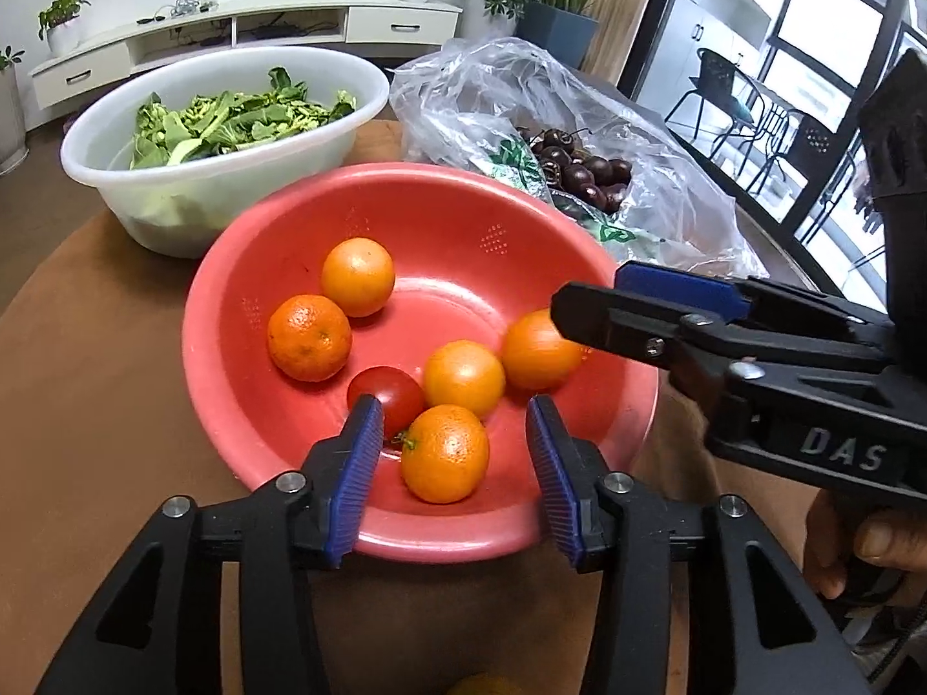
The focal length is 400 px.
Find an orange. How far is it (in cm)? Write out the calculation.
Position in the image: (309, 332)
Edges: (309, 294), (309, 381)
Size in pixels = 381 - 294 = 87 px
Real size ≈ 3.8 cm
Distance from the camera = focal length × real size / size in pixels = 400 × 3.8 / 87 = 17.5 cm
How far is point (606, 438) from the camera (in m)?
0.131
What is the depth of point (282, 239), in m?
0.178
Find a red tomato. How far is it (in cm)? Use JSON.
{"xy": [402, 399], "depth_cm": 15.8}
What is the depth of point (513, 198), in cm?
21.6
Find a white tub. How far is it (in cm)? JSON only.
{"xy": [176, 210], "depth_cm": 16.6}
